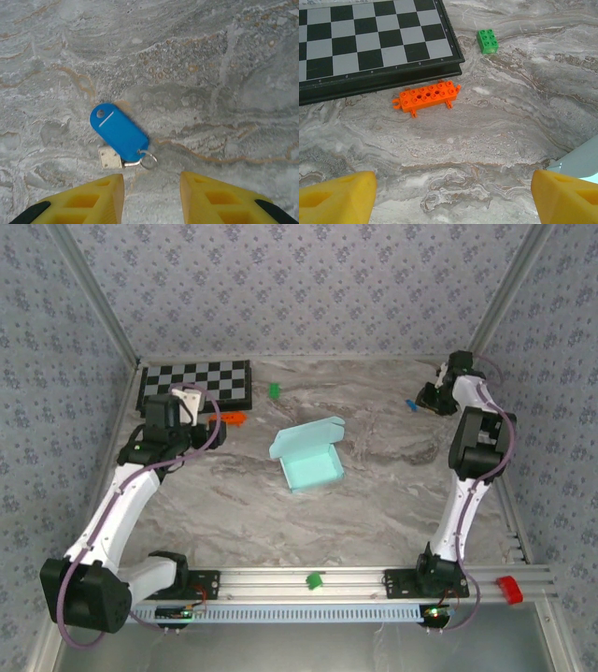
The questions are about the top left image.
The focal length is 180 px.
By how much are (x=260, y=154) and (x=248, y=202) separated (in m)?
0.057

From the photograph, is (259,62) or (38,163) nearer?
(259,62)

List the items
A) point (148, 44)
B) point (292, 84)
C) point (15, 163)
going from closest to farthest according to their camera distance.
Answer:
point (292, 84), point (148, 44), point (15, 163)

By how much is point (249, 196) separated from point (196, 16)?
0.101 metres

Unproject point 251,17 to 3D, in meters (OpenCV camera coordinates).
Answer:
(0.058, -0.054, 0.103)

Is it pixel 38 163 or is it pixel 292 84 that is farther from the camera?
pixel 38 163

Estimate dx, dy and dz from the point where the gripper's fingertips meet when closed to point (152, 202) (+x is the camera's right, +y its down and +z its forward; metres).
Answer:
(0.001, 0.030, 0.038)

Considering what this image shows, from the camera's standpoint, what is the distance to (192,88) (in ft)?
0.382

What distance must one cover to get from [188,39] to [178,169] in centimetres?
8.5

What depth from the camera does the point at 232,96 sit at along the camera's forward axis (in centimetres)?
11.0

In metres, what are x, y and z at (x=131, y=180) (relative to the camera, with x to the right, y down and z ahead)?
(-0.014, 0.051, 0.135)

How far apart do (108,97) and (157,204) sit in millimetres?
85

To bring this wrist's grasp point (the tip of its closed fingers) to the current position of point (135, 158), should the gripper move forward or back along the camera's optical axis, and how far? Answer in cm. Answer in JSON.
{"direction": "forward", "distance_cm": 3.2}

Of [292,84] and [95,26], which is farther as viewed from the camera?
[95,26]

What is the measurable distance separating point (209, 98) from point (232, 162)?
0.043 metres

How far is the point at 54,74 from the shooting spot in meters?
0.146

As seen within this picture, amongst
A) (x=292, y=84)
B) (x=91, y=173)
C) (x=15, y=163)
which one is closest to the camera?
(x=292, y=84)

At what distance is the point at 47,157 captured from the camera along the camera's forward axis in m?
0.156

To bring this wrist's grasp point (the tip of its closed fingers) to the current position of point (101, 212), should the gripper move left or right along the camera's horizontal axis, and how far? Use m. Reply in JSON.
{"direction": "left", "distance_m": 0.017}

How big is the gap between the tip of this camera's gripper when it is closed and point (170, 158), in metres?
0.034

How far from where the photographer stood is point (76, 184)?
0.150 metres

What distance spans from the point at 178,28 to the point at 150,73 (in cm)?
3.3

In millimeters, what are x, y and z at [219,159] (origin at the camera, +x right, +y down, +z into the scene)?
(44, 30, 115)

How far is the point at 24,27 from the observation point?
0.493ft

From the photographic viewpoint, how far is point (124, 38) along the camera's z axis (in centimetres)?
12.6

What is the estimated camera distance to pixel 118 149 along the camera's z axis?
12.6 cm

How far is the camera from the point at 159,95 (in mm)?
123
